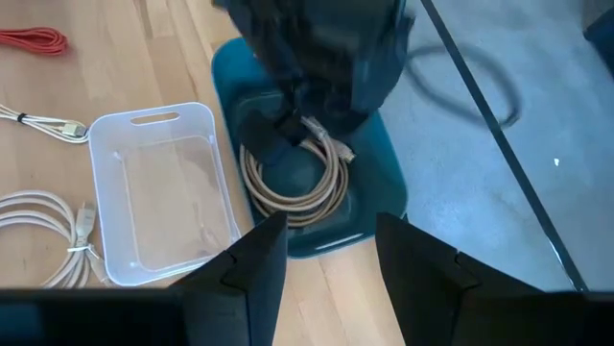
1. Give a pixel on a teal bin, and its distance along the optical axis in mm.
(384, 192), 403 mm
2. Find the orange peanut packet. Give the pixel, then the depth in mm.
not in this picture
